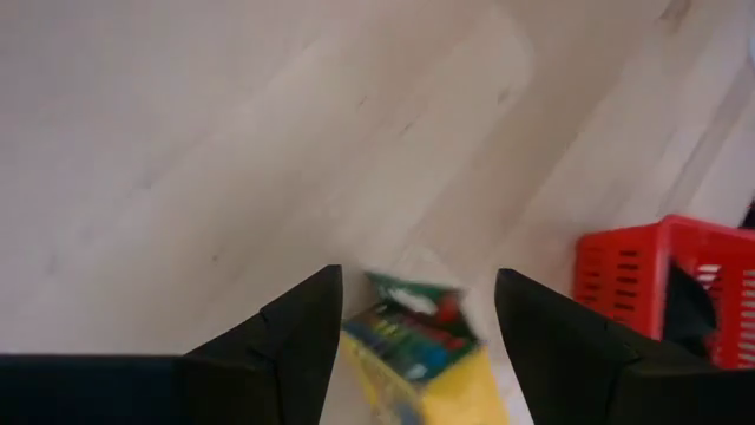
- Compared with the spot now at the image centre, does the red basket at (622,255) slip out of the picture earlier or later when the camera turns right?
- later
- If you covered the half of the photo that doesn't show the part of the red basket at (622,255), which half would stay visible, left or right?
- right
